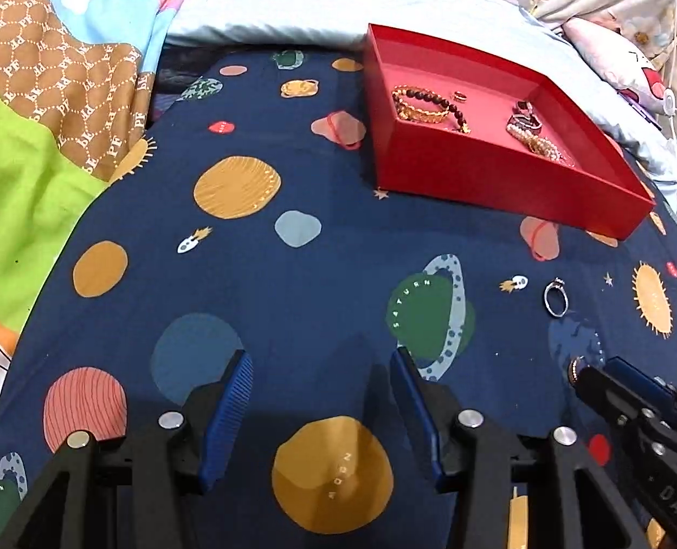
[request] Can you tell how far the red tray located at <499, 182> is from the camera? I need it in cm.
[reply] 18.4
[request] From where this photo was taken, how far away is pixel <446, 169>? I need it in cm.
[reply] 18.0
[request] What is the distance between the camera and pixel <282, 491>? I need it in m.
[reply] 0.104
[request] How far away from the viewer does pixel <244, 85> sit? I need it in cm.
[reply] 26.9
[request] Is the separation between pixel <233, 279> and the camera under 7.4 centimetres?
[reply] No.
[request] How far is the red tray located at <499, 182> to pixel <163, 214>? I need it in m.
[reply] 0.201
